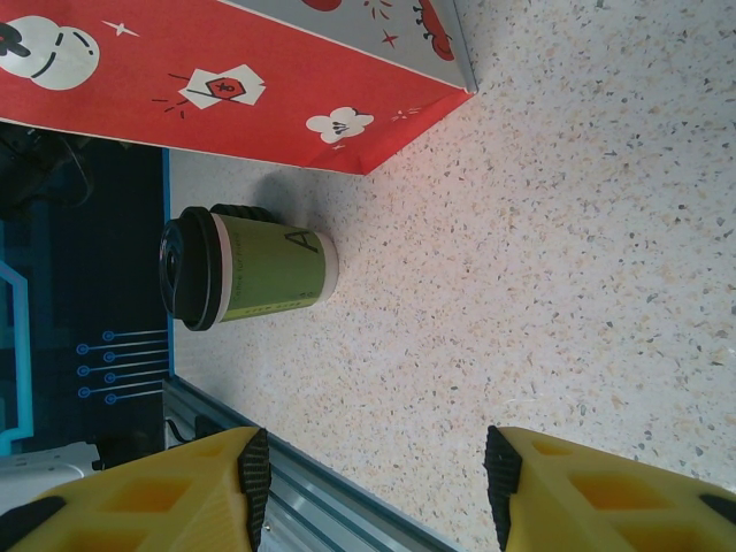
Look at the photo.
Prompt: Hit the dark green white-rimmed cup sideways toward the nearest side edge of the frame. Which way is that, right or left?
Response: left

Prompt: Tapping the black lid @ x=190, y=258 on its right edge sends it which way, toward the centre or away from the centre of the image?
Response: away from the centre

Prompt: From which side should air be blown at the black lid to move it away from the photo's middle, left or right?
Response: right

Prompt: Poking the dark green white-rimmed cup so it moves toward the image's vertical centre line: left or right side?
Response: left

